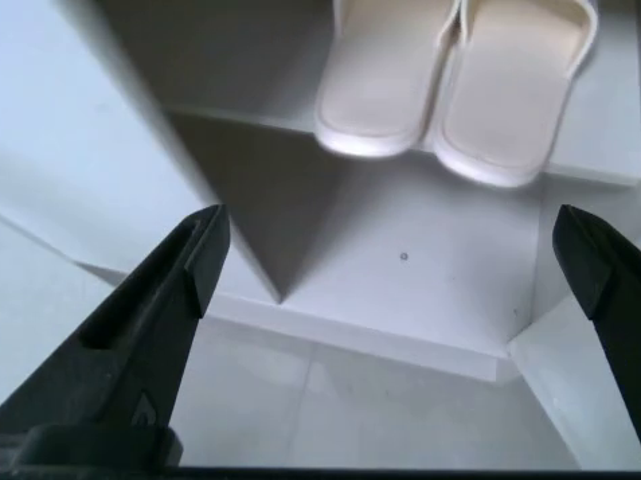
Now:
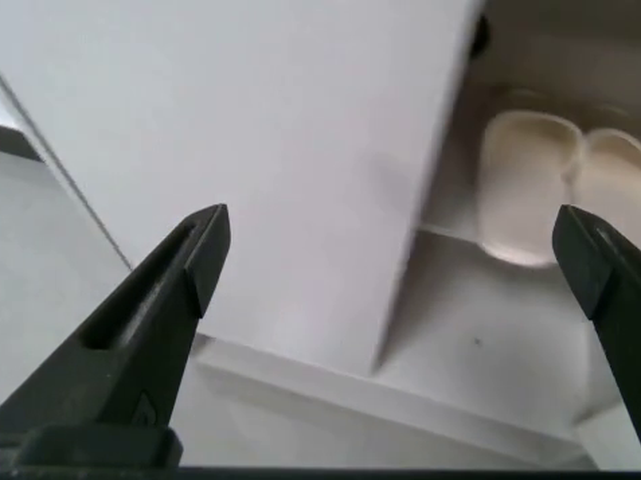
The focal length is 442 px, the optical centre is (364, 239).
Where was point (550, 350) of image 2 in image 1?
[489, 261]
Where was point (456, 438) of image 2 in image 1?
[405, 362]
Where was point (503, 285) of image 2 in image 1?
[439, 191]
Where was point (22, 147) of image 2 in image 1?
out of view
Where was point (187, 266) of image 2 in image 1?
on the gripper
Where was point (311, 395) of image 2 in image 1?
[248, 325]
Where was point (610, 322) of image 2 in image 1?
on the gripper
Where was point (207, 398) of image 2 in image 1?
hidden
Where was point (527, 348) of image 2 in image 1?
[462, 261]
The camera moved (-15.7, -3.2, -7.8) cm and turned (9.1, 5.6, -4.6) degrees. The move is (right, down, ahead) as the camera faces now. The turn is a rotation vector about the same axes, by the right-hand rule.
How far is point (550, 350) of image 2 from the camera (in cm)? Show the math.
In image 1: (489, 261)
Lens distortion: small
Corrected for the turn = (489, 261) rotated by (-9.1, -5.6, 4.6) degrees = (441, 340)
Parallax in x = 441 - 550 = -109 px
Pixels from centre = 441 - 364 = 77 px
Depth = (focal length * move right - pixels from centre * move ahead) / parallax = (442 * (-15.7) - 77 * (-7.8)) / (-109) = (-6939.4 - (-600.6)) / (-109) = -6338.8 / (-109) = 58.2 cm
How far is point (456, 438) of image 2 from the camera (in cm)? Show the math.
In image 1: (405, 362)
Lens distortion: small
Corrected for the turn = (405, 362) rotated by (-9.1, -5.6, 4.6) degrees = (349, 443)
Parallax in x = 349 - 456 = -107 px
Pixels from centre = 349 - 364 = -15 px
Depth = (focal length * move right - pixels from centre * move ahead) / parallax = (442 * (-15.7) - (-15) * (-7.8)) / (-107) = (-6939.4 - 117) / (-107) = -7056.4 / (-107) = 65.9 cm
